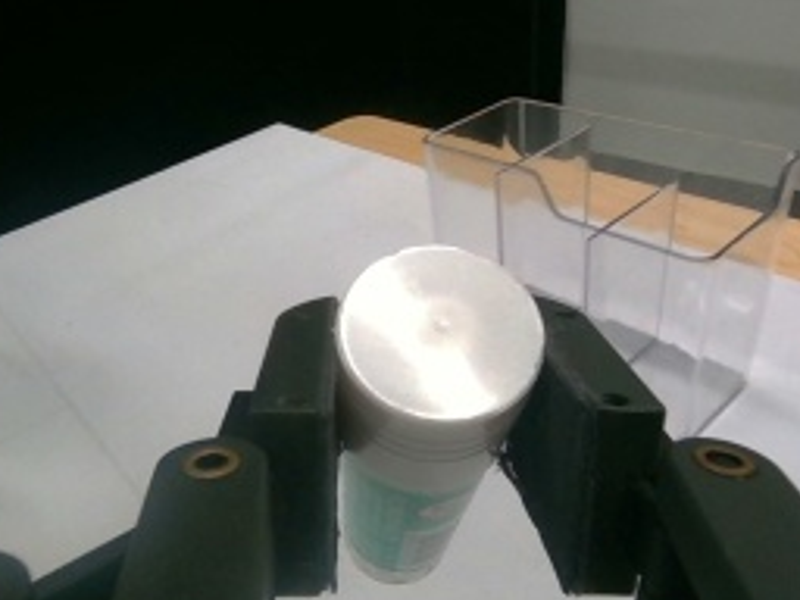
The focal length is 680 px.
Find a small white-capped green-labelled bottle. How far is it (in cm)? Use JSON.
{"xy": [423, 410], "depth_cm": 8.4}
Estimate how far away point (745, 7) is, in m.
1.413
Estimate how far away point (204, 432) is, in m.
0.306
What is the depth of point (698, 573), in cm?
6.2
